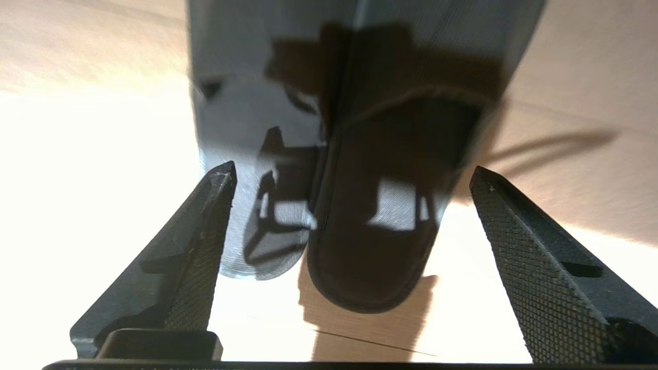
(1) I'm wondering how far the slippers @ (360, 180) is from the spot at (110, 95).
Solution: about 16.9 cm
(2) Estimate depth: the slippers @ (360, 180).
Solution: about 20.4 cm
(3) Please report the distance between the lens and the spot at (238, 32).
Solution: about 18.4 cm
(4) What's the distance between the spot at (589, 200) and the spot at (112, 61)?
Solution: about 32.8 cm
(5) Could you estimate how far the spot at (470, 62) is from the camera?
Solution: about 19.1 cm
